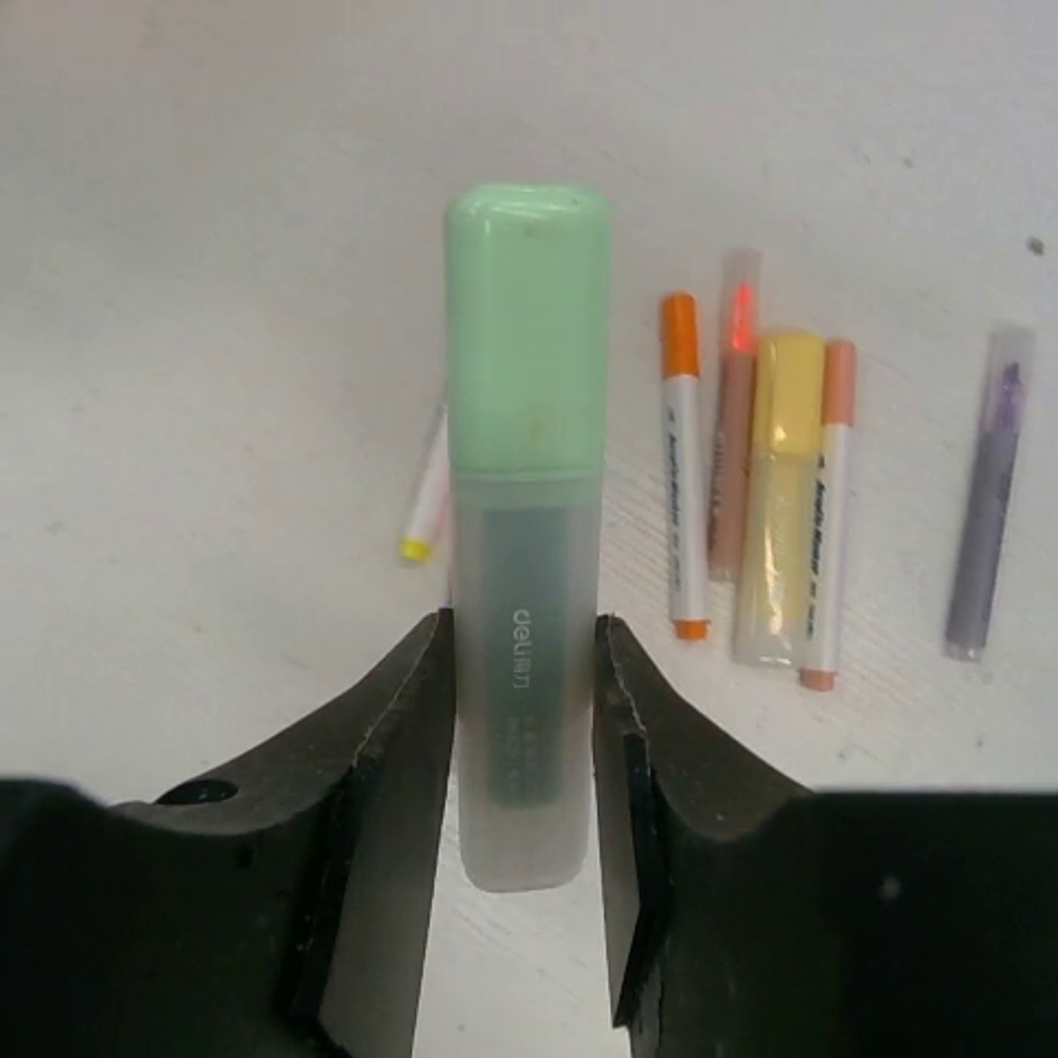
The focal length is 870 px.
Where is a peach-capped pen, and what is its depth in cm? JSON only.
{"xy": [838, 380], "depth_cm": 30.2}
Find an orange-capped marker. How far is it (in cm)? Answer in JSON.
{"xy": [677, 309], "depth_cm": 30.6}
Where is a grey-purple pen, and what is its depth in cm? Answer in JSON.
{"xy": [1010, 342], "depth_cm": 30.9}
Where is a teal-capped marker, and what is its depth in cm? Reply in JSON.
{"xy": [525, 247], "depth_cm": 11.5}
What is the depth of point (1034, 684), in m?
0.299
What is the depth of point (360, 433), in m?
0.316
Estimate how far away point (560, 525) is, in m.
0.128
